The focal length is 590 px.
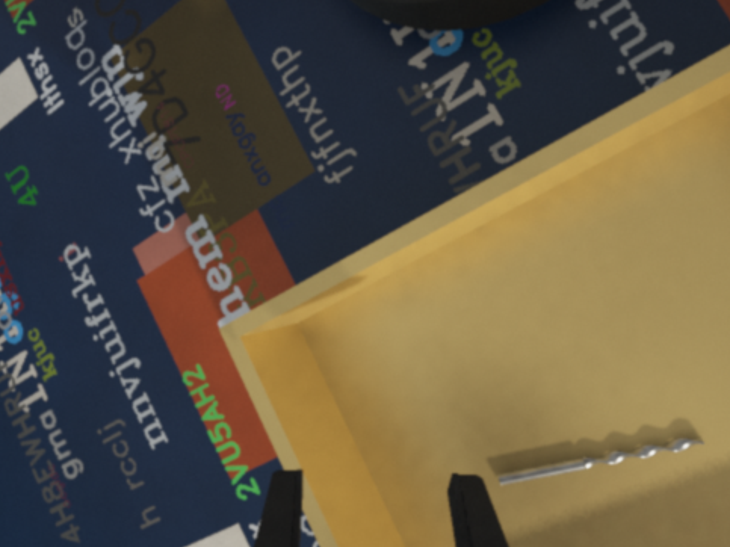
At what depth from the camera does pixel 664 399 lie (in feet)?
0.55

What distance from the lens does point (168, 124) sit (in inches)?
8.35

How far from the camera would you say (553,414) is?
0.572 ft

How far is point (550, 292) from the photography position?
174 mm

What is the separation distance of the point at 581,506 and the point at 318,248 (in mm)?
112

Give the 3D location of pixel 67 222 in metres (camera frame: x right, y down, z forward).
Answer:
(-0.116, -0.020, 0.225)

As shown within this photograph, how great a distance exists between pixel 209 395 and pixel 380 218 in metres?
0.09

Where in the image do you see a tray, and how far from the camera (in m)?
(581, 366), 0.172 m

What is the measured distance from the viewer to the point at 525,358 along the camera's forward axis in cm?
17.6

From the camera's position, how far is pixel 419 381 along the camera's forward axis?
0.18 m

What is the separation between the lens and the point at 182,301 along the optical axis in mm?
211

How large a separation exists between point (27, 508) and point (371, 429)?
6.06 inches

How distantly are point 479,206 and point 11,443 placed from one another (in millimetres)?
215

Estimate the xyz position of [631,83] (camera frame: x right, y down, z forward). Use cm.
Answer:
(7.4, -5.3, 17.1)

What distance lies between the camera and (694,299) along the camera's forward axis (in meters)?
0.16
